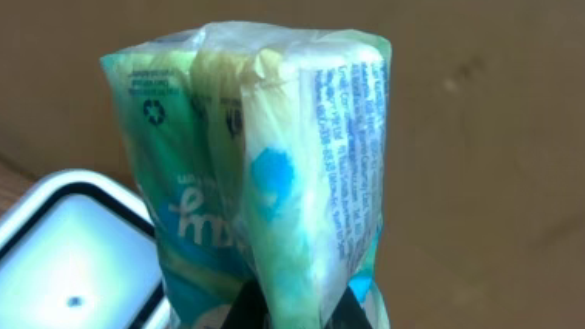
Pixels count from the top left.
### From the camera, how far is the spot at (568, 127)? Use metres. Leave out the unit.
0.211

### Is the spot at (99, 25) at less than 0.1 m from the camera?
no

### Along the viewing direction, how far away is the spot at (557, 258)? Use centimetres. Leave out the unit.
26.1

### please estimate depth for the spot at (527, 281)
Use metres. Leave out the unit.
0.278

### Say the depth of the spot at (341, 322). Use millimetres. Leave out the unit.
78

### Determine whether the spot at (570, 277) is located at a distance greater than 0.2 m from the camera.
yes

